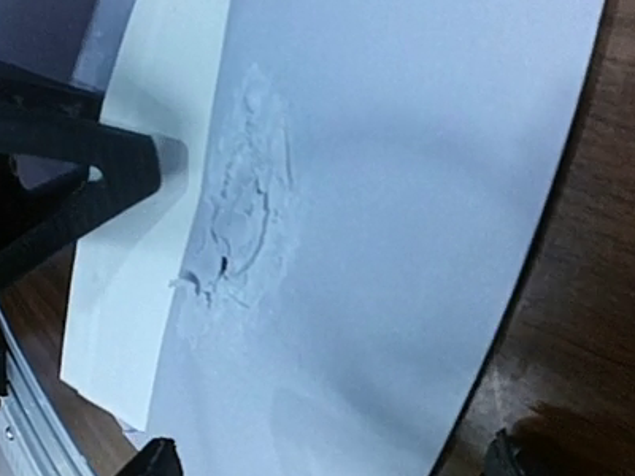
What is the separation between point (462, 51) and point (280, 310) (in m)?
0.075

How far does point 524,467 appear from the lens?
81 mm

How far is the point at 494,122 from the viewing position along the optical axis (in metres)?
0.093

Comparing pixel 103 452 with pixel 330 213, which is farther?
pixel 103 452

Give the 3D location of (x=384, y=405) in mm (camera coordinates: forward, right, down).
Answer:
(114, 15, 37)

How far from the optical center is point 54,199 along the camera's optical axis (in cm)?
14.0

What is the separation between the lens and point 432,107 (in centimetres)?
10.1

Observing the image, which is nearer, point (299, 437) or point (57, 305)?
point (299, 437)

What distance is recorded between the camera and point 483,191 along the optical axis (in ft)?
0.314

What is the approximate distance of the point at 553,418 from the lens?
90 millimetres

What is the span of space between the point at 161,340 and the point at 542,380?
0.123m

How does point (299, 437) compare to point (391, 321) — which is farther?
point (299, 437)

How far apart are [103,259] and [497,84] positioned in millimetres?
133

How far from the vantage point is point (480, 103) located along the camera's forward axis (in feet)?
0.310

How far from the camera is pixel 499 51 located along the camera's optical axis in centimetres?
9.1

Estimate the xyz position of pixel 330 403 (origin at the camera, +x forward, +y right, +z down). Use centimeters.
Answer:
(12.5, 0.3, 4.0)

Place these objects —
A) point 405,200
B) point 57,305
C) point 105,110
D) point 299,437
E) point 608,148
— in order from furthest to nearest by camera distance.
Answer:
1. point 57,305
2. point 105,110
3. point 299,437
4. point 405,200
5. point 608,148

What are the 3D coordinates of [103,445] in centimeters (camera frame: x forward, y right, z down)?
(22.4, -9.8, 9.7)

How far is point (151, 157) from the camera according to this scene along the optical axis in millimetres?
142

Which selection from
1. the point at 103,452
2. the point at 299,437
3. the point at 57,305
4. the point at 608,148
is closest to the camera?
the point at 608,148

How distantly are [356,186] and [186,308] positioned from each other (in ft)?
0.242

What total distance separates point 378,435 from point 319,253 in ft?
0.144

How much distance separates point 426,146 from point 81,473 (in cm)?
25.1
